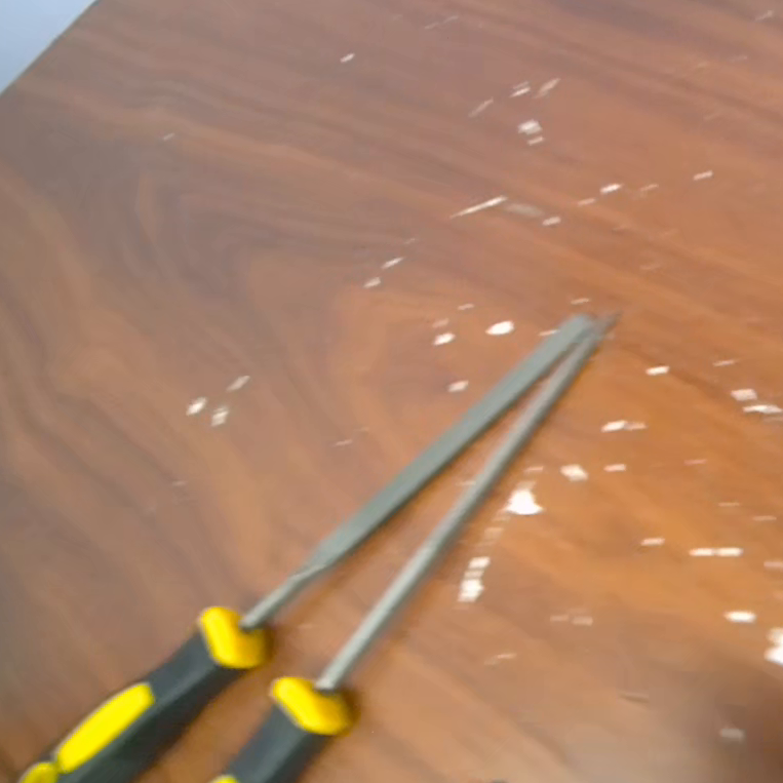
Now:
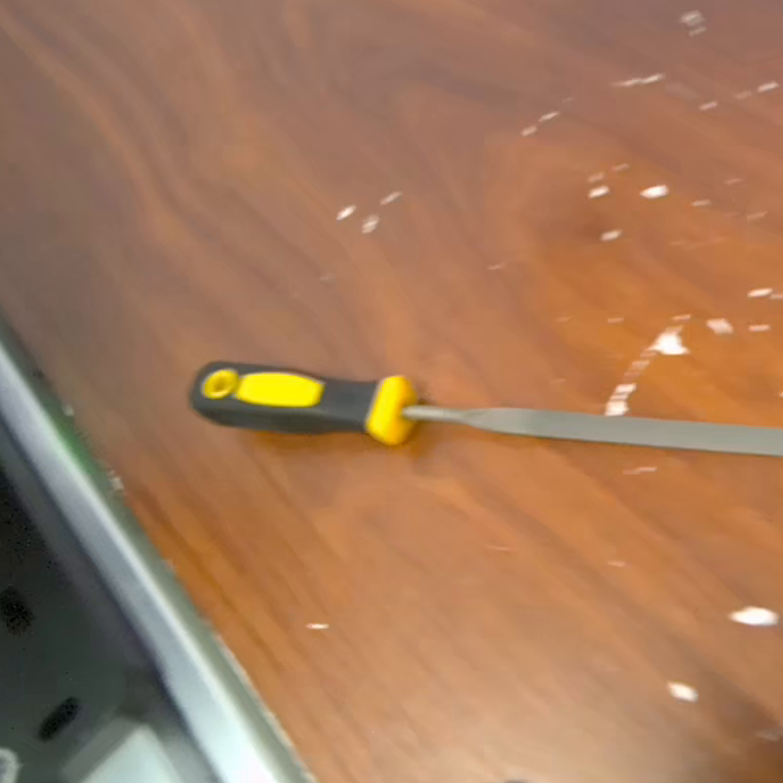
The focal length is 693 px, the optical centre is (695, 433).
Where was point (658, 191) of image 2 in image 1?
[504, 327]
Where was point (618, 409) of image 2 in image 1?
[473, 589]
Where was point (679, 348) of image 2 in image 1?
[534, 506]
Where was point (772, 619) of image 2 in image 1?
out of view
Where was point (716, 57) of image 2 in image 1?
[559, 164]
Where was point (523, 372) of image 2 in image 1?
[376, 559]
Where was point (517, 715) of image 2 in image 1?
out of view
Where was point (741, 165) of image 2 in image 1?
[589, 281]
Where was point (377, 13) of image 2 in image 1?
[226, 181]
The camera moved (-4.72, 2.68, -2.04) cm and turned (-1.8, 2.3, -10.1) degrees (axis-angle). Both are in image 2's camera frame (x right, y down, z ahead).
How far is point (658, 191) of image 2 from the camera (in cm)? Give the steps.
Match in image 1: (504, 327)
Lens distortion: small, but non-square pixels can throw off triangulation
Depth by eye: about 22.9 cm
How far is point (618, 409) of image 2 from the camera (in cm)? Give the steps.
Match in image 1: (473, 589)
Lens distortion: small, but non-square pixels can throw off triangulation
Depth by eye: about 19.7 cm
